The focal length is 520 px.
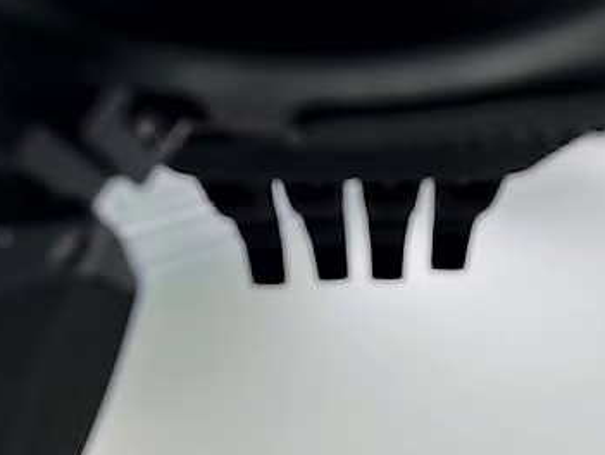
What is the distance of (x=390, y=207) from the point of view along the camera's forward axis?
0.349ft

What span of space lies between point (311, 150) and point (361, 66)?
0.061 feet

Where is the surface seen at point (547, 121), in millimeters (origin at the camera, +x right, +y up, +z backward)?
(30, 13, -63)

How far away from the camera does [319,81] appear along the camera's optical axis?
0.187 feet

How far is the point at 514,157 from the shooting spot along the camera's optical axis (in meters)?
0.075

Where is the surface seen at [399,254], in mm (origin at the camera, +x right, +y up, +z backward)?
(22, -6, -118)

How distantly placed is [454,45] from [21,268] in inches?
2.10

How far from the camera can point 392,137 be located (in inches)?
2.63

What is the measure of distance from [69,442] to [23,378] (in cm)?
1.5

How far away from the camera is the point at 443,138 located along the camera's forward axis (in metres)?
0.067

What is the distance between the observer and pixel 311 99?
0.060m

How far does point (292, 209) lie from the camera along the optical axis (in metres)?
0.107

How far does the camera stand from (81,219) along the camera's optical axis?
70 mm

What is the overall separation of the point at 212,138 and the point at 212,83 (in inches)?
0.51

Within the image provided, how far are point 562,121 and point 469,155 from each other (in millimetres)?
14

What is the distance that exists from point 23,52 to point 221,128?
0.020 m

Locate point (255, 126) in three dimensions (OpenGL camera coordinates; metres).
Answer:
(-0.005, 0.012, -0.066)

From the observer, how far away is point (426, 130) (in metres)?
0.064
